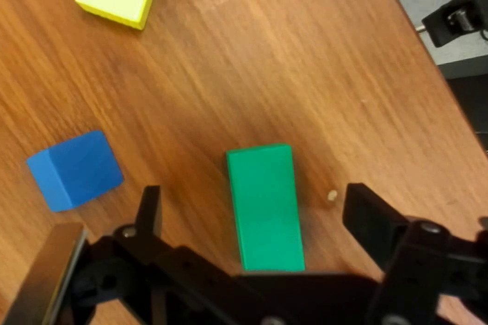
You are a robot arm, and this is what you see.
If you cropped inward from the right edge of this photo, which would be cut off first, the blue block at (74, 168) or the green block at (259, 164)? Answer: the green block
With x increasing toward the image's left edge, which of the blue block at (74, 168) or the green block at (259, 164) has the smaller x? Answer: the green block
